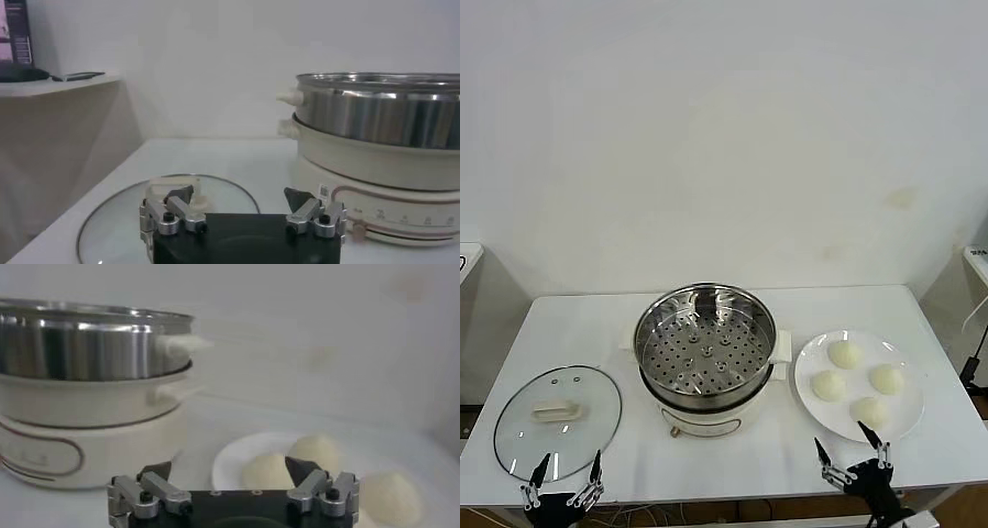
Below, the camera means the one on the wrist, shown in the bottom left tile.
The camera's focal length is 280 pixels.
Prompt: checking depth order, point 152,405 or point 339,520 nearer the camera?
Response: Point 339,520.

Prompt: When you look at this picture and think about how far things are from the camera, which would you say is nearer, point 259,429 or point 64,327?
Response: Point 64,327.

Prompt: please estimate depth for point 226,427
Response: 0.614 metres.

Prompt: Please report the distance between the lens and point 87,437.
Response: 0.291 metres.

Prompt: depth from camera for point 86,388
Response: 0.277 metres.

Prompt: What's the spatial distance between point 226,427 and point 64,327?
Response: 0.411 metres.

